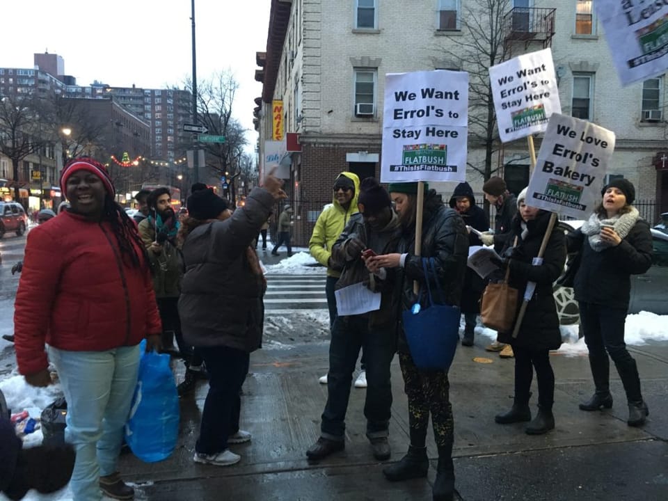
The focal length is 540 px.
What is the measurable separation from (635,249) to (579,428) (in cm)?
145

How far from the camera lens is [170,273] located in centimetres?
516

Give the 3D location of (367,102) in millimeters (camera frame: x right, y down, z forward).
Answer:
(1362, -6093, 22422)

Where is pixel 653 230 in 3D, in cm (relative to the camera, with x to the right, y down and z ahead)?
(485, -30, 827)

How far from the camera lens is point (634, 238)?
4.19m

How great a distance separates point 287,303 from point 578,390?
608cm

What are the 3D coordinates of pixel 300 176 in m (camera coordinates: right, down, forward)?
(-1.39, -3.11, 22.83)

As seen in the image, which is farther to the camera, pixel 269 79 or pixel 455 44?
pixel 269 79

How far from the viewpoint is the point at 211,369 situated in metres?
3.47

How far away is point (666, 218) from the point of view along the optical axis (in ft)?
29.2

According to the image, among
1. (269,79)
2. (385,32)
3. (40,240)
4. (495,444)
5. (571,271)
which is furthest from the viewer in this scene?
(269,79)

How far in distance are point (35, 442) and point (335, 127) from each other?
19744 millimetres

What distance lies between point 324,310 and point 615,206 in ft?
19.8

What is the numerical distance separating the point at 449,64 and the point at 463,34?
1.45 m

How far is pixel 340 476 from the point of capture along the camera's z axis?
3.49m

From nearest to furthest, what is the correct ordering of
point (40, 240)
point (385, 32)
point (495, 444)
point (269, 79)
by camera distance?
1. point (40, 240)
2. point (495, 444)
3. point (385, 32)
4. point (269, 79)

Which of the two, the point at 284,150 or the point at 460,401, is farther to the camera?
the point at 284,150

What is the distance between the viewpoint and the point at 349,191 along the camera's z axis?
16.4ft

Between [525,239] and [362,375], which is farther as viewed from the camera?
[362,375]

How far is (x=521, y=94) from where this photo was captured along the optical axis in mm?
5148

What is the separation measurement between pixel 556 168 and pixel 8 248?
24510 millimetres

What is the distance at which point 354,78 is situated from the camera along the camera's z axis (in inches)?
877

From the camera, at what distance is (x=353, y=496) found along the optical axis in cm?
325
